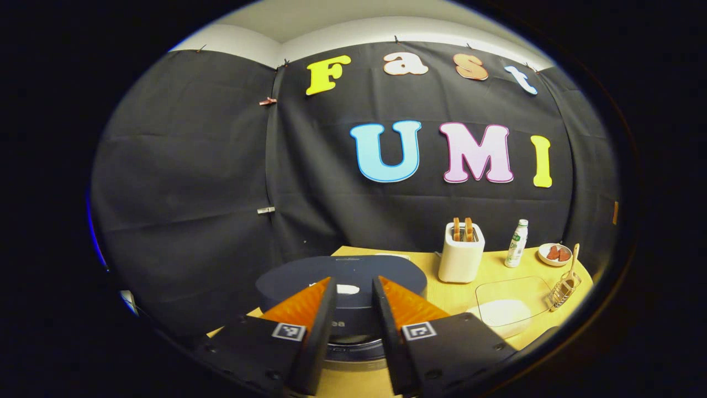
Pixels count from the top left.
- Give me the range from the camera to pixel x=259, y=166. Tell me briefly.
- 86.8cm.
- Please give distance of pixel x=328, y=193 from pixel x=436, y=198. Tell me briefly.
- ~51.1cm
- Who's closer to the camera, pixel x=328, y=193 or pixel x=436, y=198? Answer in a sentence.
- That would be pixel x=436, y=198.
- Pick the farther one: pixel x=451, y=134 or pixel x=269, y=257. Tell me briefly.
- Pixel x=269, y=257, I'd say.
